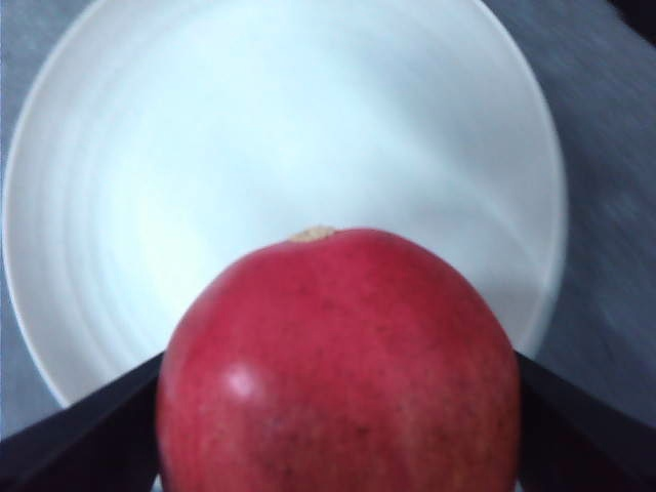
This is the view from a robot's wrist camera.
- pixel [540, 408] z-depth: 3.7 inches
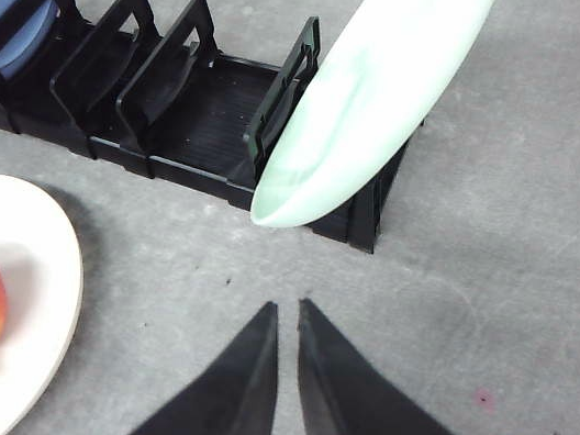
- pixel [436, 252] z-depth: 12.1 inches
